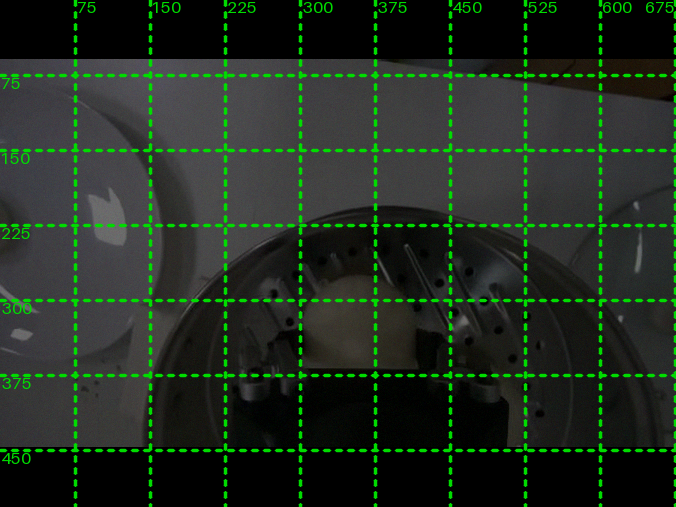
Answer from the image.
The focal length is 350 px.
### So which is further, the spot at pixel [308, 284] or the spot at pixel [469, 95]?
the spot at pixel [469, 95]

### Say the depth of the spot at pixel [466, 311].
0.259 m

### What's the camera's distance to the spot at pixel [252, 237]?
0.409 m

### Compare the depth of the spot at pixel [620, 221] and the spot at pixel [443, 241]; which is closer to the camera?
the spot at pixel [443, 241]

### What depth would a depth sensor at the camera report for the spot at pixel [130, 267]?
0.419 m

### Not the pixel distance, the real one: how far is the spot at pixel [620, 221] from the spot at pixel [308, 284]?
0.355 m

